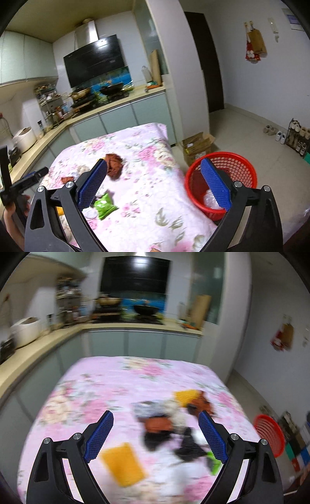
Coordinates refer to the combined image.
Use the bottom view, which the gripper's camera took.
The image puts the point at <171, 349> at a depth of 1170 mm.
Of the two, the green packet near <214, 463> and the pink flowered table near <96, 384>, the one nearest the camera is the green packet.
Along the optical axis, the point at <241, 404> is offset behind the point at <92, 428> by 1307 mm.
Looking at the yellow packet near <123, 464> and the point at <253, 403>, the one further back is the point at <253, 403>.
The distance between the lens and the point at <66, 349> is 674 mm.
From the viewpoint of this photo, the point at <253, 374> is 1668 mm away.
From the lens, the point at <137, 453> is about 207 mm away.
